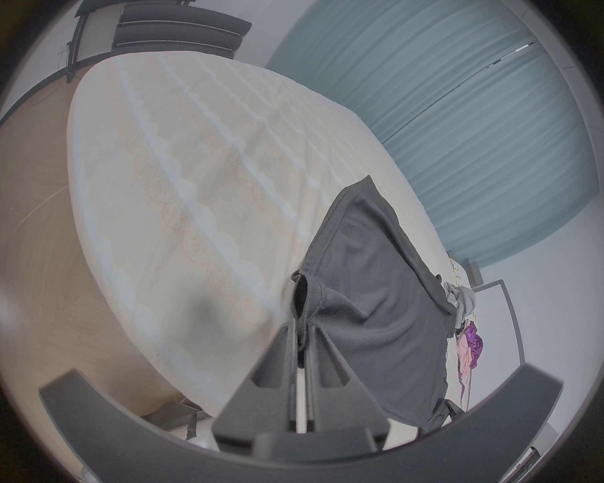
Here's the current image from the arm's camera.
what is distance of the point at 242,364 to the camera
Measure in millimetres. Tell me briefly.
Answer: From the lens, the point at 242,364 is about 90 mm away.
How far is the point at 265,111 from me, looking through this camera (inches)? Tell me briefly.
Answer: The point at 265,111 sits 9.0 in from the camera.
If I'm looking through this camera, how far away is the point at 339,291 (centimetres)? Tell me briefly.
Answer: The distance between the lens and the point at 339,291 is 16.0 cm.
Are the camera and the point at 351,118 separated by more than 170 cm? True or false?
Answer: false
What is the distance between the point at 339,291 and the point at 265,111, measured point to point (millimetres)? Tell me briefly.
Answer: From the point at 339,291 to the point at 265,111 it is 297 mm.
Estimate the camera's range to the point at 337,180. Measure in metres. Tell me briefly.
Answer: From where the picture was taken, the point at 337,180 is about 0.268 m away.
